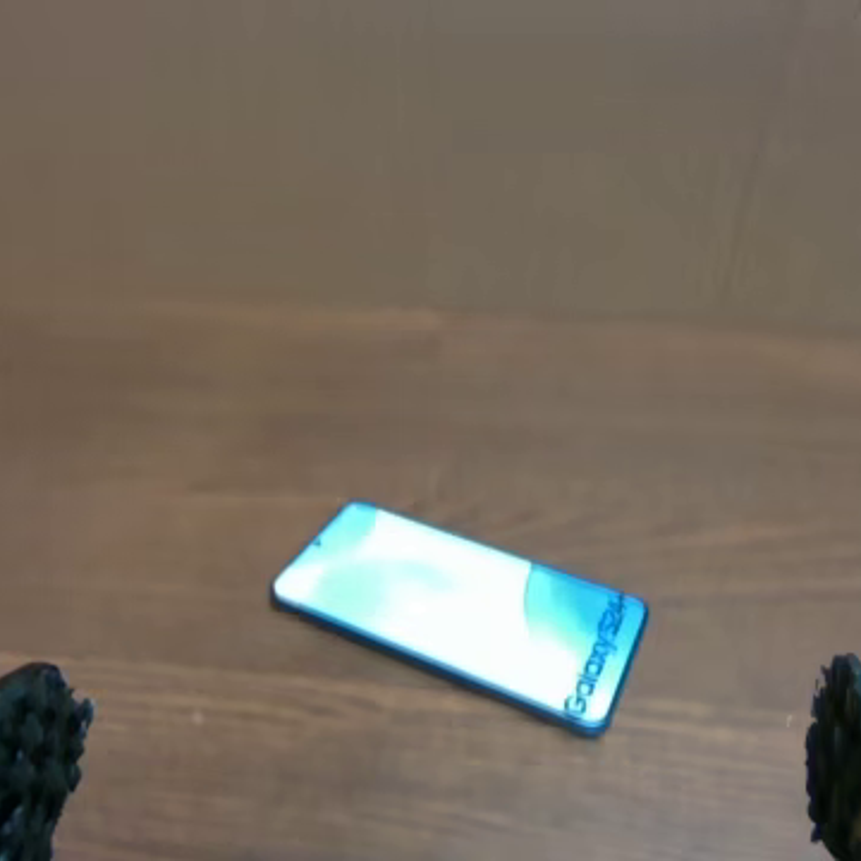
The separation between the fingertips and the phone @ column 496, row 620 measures 24.6 cm.
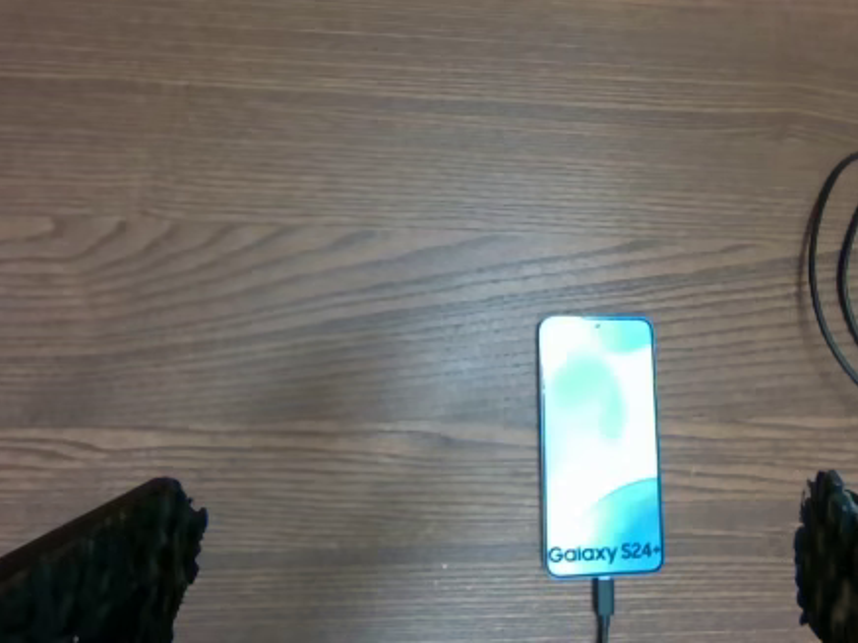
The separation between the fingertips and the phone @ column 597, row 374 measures 31.7 cm.
